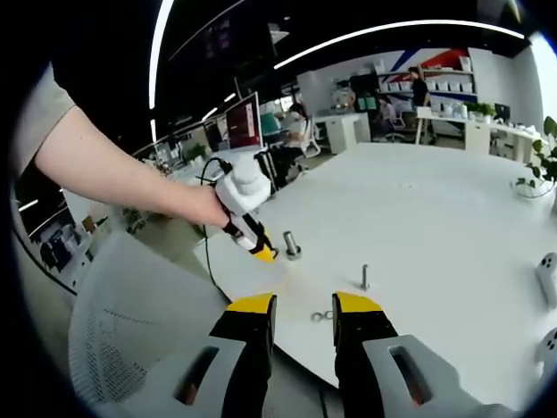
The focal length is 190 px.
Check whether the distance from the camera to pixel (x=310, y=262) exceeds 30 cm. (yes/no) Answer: yes
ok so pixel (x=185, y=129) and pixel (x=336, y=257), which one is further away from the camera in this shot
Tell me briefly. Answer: Pixel (x=185, y=129) sits farther back.
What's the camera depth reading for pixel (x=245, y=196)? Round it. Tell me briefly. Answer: 27 cm, roughly.
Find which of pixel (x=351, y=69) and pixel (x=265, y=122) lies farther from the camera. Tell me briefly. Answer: That's pixel (x=351, y=69).
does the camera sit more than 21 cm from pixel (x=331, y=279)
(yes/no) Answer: yes
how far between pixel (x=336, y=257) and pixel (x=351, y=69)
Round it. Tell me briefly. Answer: Looks like 607 cm.
